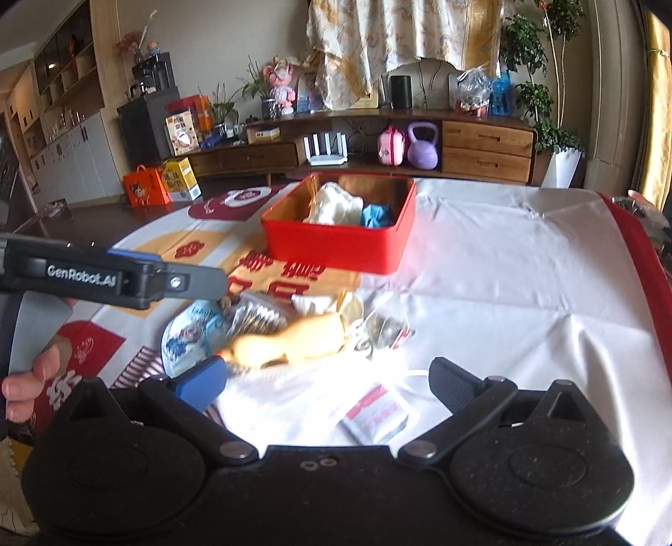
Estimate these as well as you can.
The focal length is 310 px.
Input: Is the surface at (574, 330) less than 0.12m from the camera? Answer yes or no.
Output: No
Input: Is the surface at (248, 186) less than 5m from the camera? Answer yes or no.
Output: Yes
Input: Is the surface at (273, 182) less than 1m from the camera? Answer yes or no.
Output: No
Input: Is the surface at (142, 224) less than 1m from the camera? Answer yes or no.
Output: No
Input: Is the surface at (543, 129) less than 0.7m from the camera? Answer yes or no.
Output: No
